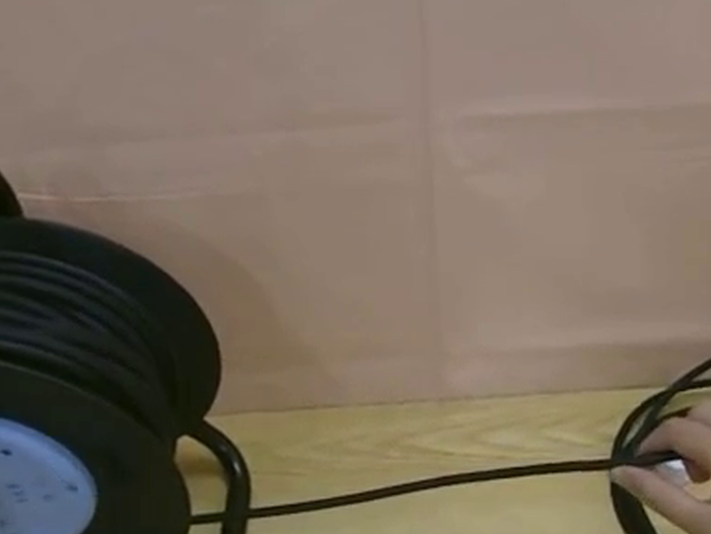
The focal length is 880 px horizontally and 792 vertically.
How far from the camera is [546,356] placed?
72.8 centimetres

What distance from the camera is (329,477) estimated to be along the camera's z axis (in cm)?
65.5

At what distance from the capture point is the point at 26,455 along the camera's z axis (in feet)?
1.500

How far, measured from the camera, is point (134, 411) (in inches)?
18.67

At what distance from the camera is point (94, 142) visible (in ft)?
1.920

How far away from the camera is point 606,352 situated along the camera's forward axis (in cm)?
73.4

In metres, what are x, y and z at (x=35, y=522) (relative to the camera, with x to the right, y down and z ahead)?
(-0.176, 0.156, 0.490)

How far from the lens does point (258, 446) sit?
27.14 inches

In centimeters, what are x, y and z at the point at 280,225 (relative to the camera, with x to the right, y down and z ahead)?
(-5.2, -3.2, 63.2)

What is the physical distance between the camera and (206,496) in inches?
25.07

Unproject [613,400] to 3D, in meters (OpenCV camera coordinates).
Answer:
(0.209, 0.119, 0.697)

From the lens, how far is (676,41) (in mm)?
538
